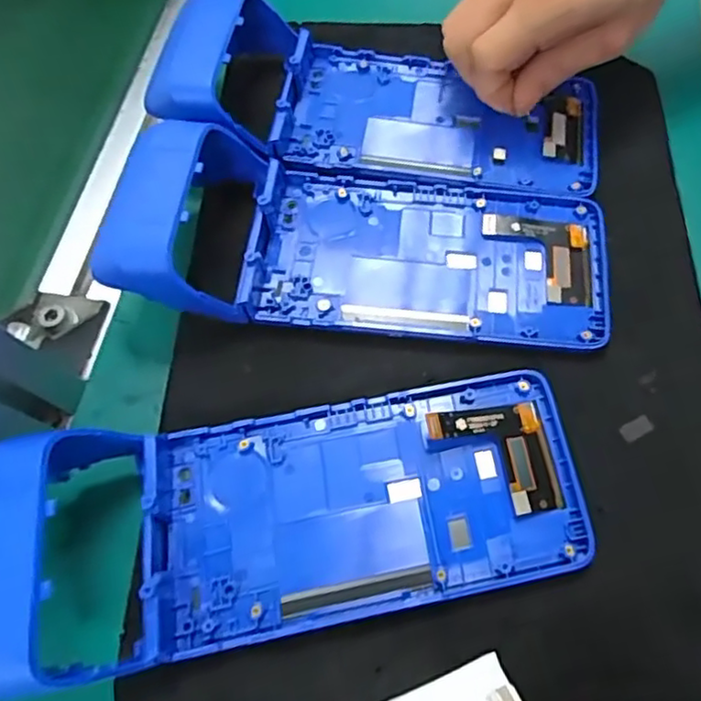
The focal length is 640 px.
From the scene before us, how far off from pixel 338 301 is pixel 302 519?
9.5cm

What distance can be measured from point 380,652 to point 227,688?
0.186 ft

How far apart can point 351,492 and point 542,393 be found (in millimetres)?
91

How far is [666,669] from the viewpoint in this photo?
24.4 centimetres

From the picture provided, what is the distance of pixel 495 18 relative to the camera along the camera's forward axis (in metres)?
0.282

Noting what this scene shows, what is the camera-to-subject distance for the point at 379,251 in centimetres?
30.8

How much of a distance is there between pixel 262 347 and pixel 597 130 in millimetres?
209

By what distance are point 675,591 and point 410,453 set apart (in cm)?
11.6

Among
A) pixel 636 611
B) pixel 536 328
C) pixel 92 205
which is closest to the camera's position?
pixel 636 611

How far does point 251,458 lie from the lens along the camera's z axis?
0.277 meters

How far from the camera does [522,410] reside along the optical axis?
275mm

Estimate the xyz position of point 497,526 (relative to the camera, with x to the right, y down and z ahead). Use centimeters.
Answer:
(6.0, 6.8, 26.1)

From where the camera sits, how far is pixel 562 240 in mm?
301

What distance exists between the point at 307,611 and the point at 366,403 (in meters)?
0.081

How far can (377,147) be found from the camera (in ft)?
1.073

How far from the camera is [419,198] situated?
31.3 centimetres

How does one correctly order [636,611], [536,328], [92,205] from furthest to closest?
1. [92,205]
2. [536,328]
3. [636,611]

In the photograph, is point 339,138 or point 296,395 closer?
point 296,395

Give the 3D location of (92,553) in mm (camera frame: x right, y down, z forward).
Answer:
(-102, 79, 291)

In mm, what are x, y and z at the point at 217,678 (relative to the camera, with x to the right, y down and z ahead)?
(-46, 118, 262)

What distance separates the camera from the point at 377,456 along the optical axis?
275mm

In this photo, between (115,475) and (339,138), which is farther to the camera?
(339,138)
